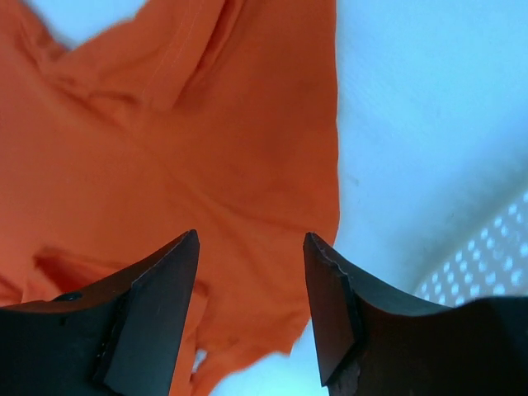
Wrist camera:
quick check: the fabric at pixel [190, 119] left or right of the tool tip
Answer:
left
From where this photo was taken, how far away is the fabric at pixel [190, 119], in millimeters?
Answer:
205
